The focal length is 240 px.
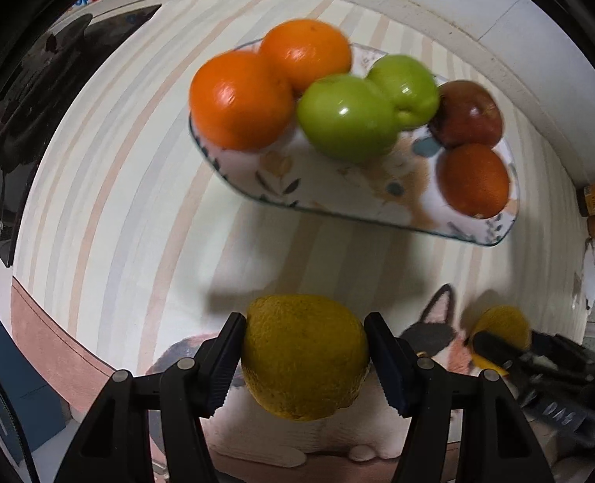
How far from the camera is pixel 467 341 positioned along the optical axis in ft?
0.520

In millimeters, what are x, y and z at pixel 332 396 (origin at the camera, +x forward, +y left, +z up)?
(78, -13, -60)

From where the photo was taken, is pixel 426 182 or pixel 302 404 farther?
pixel 426 182

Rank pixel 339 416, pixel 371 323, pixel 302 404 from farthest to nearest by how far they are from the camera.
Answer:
pixel 339 416 > pixel 371 323 > pixel 302 404

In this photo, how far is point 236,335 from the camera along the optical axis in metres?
0.093

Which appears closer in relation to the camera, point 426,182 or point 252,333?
point 252,333

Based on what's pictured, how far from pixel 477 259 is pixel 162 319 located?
0.262 meters

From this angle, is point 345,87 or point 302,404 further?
point 345,87

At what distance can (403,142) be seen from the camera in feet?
0.538

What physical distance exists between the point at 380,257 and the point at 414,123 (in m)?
0.100

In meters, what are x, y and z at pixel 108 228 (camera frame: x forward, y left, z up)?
(0.144, 0.147, 0.012)

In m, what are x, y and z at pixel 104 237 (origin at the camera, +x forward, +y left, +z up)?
(0.142, 0.152, 0.005)

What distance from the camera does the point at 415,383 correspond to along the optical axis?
0.063m

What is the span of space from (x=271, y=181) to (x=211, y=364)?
0.396 ft

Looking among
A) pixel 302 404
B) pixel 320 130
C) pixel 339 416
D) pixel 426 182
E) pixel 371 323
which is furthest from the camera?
pixel 426 182

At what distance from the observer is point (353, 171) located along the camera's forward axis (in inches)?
6.34

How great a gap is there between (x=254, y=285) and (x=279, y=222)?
44 mm

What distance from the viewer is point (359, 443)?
0.463 feet

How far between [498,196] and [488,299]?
10.9 centimetres

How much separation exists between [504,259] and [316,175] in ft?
0.683

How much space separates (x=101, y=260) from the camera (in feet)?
0.459

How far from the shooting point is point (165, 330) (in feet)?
0.460

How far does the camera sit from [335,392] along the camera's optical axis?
7.9cm
